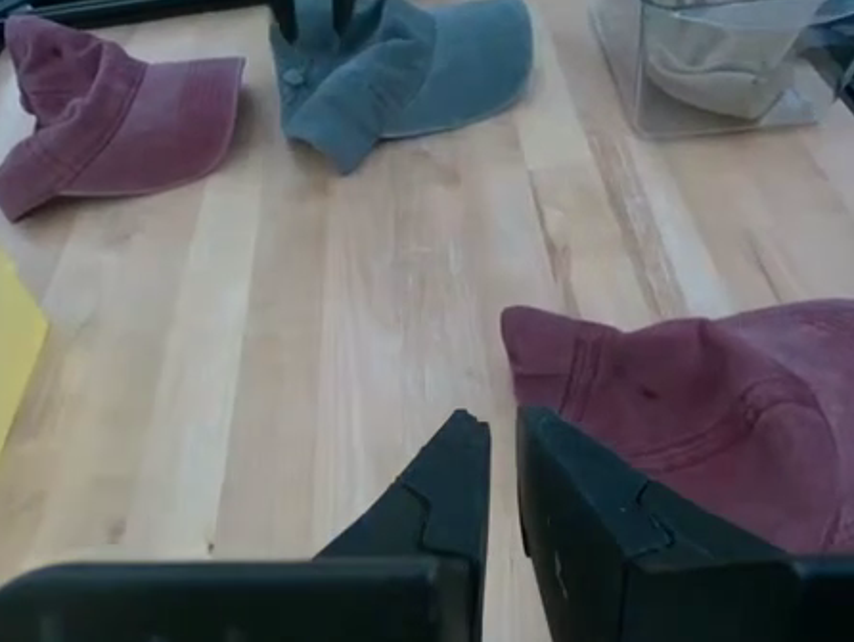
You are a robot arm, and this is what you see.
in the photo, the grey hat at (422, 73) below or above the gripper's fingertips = Above.
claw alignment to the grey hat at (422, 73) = Left by 2.3 centimetres, then up by 6.5 centimetres.
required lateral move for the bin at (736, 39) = Right.
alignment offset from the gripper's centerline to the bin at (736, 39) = Right by 16.4 centimetres, then up by 8.3 centimetres.
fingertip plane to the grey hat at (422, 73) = 37.6 centimetres.
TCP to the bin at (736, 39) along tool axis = 29.8 centimetres.
